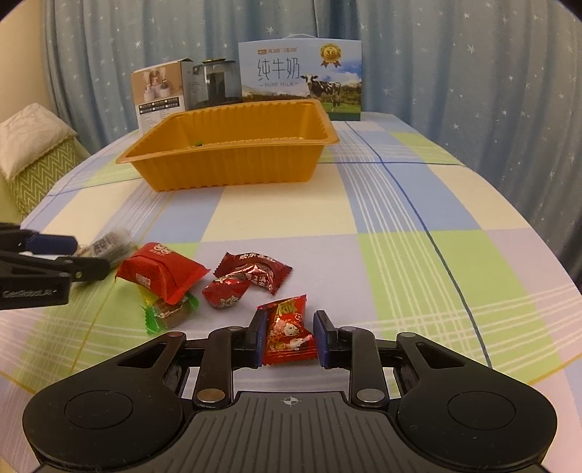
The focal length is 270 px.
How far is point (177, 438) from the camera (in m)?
0.04
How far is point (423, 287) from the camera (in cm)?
19.5
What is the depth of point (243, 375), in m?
0.15
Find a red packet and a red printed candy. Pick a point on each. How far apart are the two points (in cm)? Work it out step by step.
Red packet: pixel (290, 342), depth ≈ 14.3 cm
Red printed candy: pixel (154, 266), depth ≈ 17.0 cm
Gap in the image plane ≈ 10.1 cm
Depth gap = 17.0 - 14.3 = 2.7 cm
Straight-line distance = sqrt(gap in the image plane^2 + depth gap^2) = sqrt(10.1^2 + 2.7^2) = 10.5 cm
